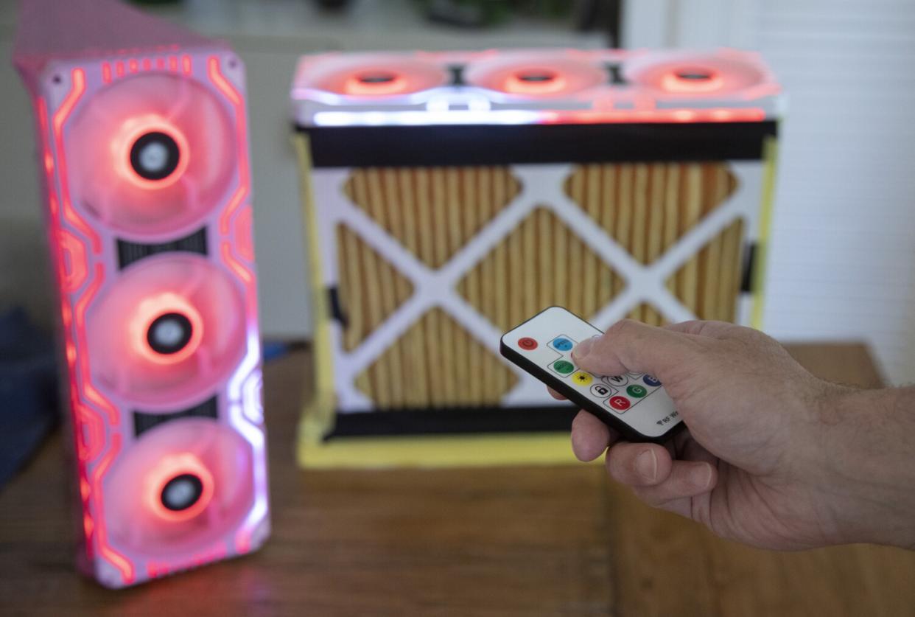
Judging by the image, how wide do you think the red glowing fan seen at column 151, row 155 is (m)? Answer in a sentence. The estimated width of the red glowing fan seen at column 151, row 155 is 0.12 m.
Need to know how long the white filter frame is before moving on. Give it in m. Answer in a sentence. Judging from the image, the white filter frame is about 0.35 m long.
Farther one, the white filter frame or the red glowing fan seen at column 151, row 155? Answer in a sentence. Given the white filter frame and the red glowing fan seen at column 151, row 155, the farther one from the lens is the white filter frame.
